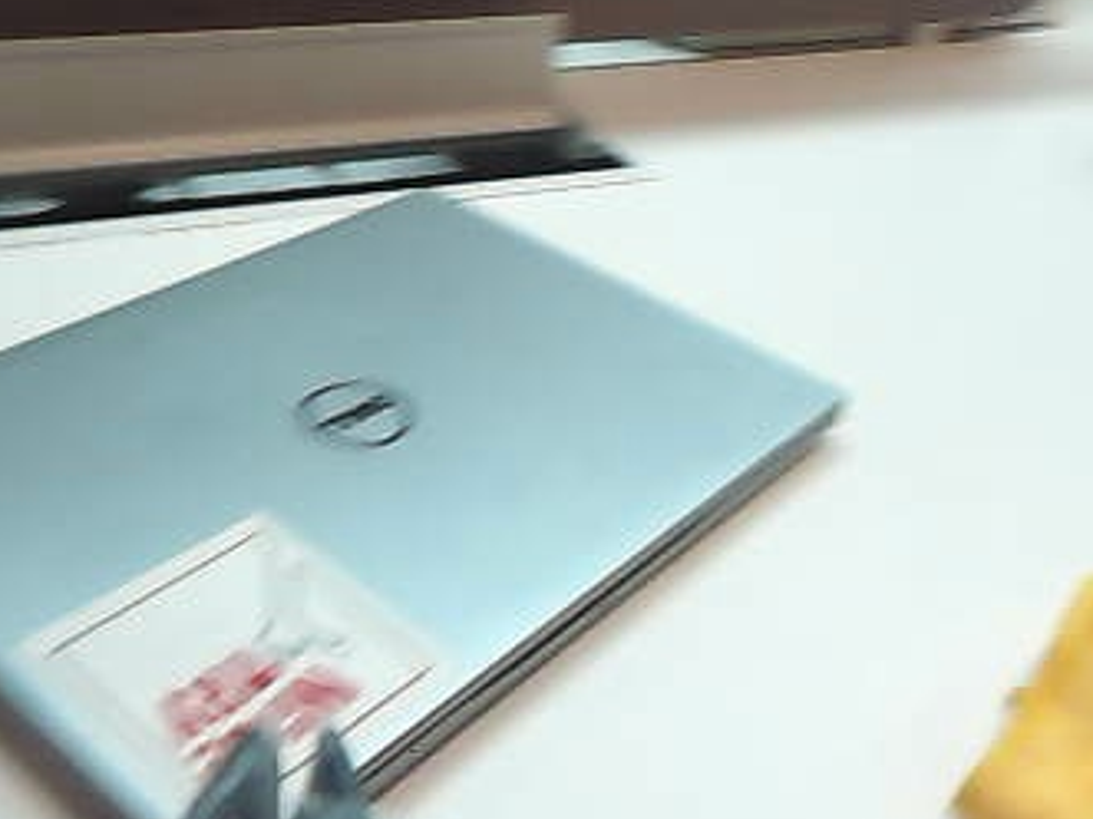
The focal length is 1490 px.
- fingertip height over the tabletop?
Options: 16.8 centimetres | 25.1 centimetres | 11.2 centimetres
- 25.1 centimetres
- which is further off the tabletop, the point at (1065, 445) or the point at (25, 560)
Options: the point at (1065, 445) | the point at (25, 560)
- the point at (25, 560)
